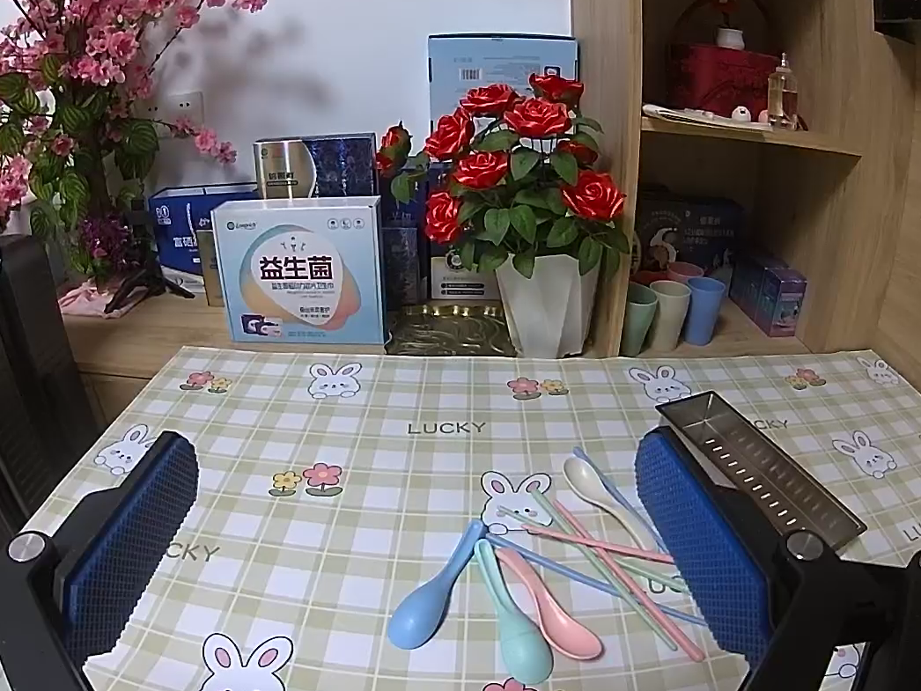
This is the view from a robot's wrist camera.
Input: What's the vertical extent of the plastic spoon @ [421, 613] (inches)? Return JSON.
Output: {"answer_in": 0.7}
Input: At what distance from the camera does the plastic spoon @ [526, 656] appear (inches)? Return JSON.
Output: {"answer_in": 13.2}
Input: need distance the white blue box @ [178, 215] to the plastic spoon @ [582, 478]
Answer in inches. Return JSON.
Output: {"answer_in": 36.0}
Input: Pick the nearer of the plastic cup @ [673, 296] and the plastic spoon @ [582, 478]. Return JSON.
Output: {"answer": "plastic spoon"}
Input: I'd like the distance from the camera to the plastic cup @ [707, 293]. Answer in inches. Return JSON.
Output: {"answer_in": 31.3}
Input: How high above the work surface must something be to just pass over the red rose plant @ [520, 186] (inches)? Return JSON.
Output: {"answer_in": 14.7}
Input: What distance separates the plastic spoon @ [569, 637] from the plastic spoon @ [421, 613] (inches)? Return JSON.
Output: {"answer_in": 4.7}
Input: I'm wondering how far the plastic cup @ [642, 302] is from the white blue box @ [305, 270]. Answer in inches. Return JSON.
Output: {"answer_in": 21.3}
